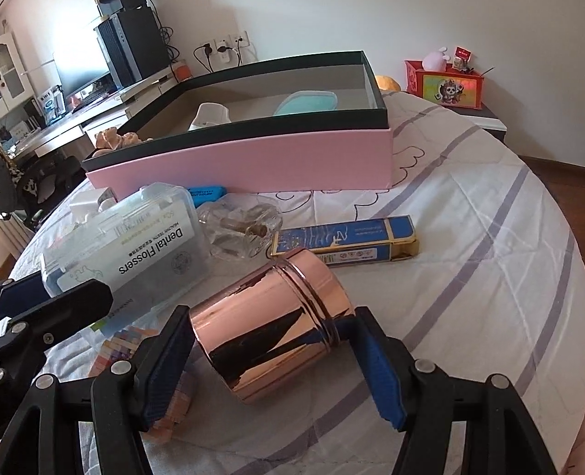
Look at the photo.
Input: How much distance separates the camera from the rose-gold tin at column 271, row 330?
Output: 3.7 inches
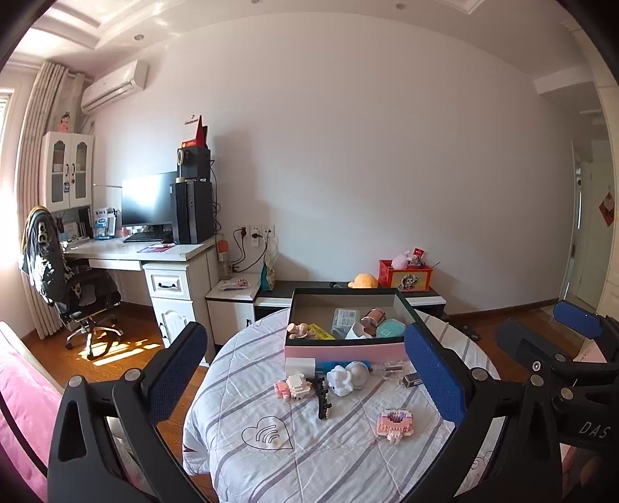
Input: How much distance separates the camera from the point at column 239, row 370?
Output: 14.8 inches
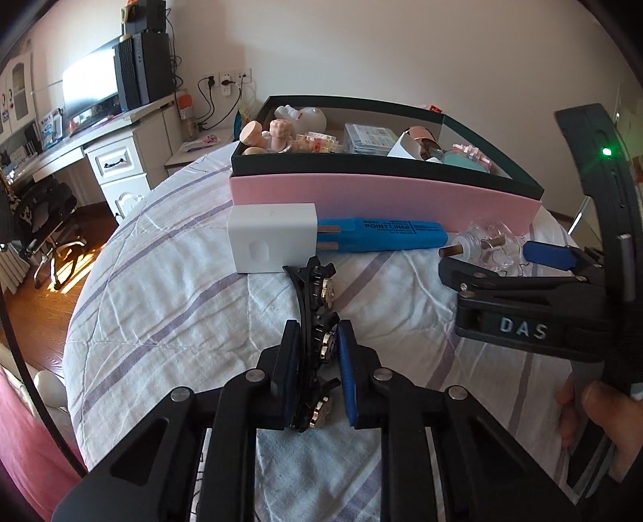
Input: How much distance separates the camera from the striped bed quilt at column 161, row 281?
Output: 5.3 inches
